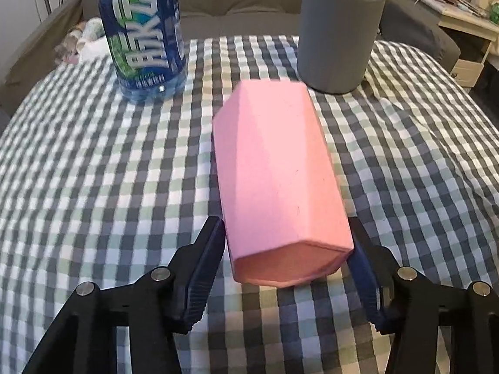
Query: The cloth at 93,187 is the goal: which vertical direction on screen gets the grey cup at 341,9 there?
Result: down
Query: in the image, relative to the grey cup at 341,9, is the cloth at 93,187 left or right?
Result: left
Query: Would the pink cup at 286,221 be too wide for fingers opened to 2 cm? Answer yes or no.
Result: Yes.
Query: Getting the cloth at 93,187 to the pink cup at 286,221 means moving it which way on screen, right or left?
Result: right
